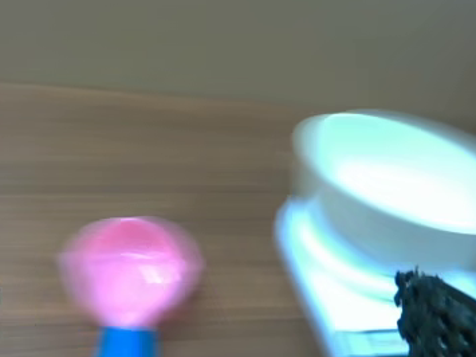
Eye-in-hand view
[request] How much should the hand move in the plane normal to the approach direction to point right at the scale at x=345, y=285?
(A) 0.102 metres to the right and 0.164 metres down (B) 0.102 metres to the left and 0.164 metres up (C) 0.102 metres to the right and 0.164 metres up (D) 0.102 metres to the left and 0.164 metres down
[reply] (A)
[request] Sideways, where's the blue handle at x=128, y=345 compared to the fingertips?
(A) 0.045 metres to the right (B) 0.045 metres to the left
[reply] (B)
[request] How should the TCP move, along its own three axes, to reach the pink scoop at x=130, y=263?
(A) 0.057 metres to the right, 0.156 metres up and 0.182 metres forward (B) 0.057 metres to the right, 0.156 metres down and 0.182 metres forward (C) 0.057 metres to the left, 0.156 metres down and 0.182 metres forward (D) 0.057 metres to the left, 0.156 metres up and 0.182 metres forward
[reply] (C)
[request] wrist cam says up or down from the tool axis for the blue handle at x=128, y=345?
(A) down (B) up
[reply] (A)
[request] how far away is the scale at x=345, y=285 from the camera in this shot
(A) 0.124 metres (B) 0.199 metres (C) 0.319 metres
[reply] (C)
